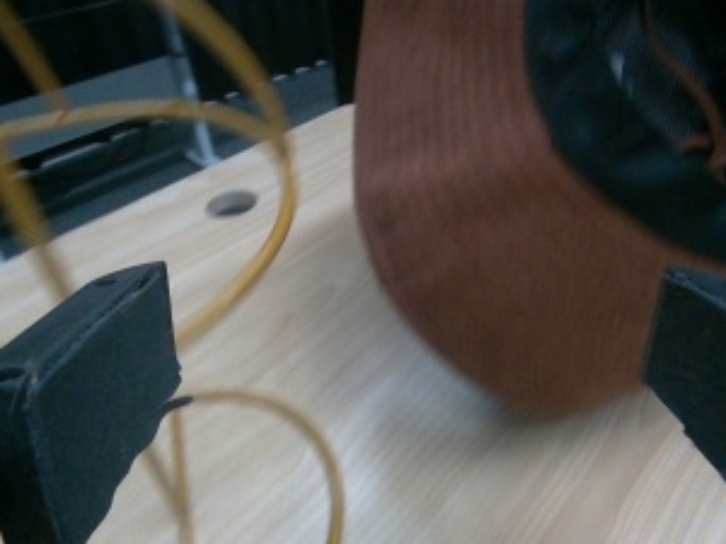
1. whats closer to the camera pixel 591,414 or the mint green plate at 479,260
no mint green plate in this image
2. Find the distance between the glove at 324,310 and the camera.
glove not visible
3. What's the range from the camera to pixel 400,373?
roughly 0.332 m
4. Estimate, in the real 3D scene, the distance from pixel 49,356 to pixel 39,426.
roughly 0.008 m
